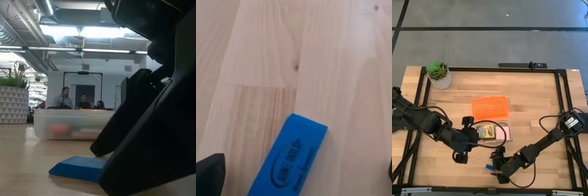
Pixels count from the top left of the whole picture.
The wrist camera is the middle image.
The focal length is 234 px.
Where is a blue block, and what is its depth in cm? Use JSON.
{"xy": [287, 165], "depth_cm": 10.0}
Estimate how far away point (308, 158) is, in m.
0.10
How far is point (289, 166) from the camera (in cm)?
9.9
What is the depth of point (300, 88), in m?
0.12
